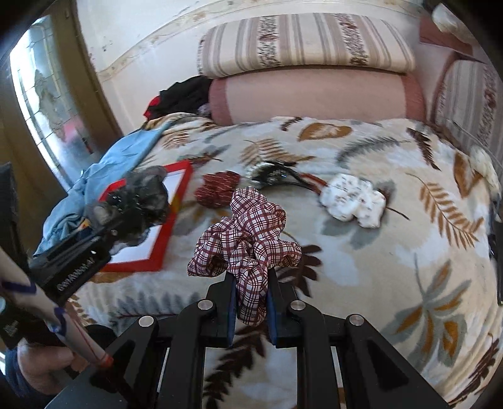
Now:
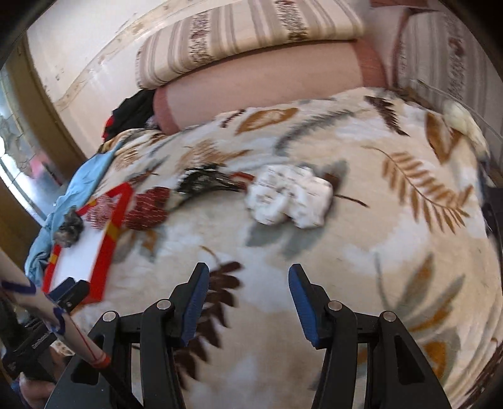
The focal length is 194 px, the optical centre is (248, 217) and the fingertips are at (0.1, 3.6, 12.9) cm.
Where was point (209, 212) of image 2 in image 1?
[283, 203]
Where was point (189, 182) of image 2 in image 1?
[265, 173]
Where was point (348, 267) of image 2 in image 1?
[397, 259]
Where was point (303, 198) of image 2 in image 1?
[371, 204]
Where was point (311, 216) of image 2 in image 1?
[373, 219]
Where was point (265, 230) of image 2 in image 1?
[336, 224]
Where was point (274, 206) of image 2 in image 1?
[348, 207]
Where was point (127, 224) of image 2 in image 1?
[198, 199]
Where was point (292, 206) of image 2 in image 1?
[361, 209]
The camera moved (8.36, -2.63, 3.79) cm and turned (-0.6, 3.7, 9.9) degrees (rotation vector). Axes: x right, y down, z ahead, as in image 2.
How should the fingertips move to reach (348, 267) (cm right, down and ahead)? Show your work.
Same point in image 1: (397, 259)
Lens distortion: large, but it has little effect on this depth
Without the rotation = (397, 259) rotated by (0.6, -3.7, -9.9) degrees = (382, 231)
Shift in y = 231 - 267 = -36 px
Pixels from centre = 231 - 217 = 14 px
Depth = (focal length * move down - pixels from centre * move ahead) / shift = (194 * (-2.63) - 14 * 3.79) / (-36) = (-510.22 - 53.06) / (-36) = -563.28 / (-36) = 15.6 cm
Right of the camera ~ 9.2 cm
Down from the camera ~ 4.5 cm
Offset = (right, down, depth) - fingertips = (9.2, 4.5, 15.6) - (0.1, 3.6, 12.9) = (9.1, 0.9, 2.7) cm
Would closing now pinch that exact spot? no
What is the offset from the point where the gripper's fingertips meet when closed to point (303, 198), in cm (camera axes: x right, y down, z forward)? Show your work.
Same point in image 1: (371, 204)
Lens distortion: too large to triangulate
Estimated depth ~ 18.1 cm
Right of the camera ~ 5.4 cm
Down from the camera ~ -1.8 cm
Offset = (right, down, depth) - fingertips = (5.4, -1.8, 18.1) - (0.1, 3.6, 12.9) = (5.3, -5.4, 5.2) cm
Would closing now pinch that exact spot? no
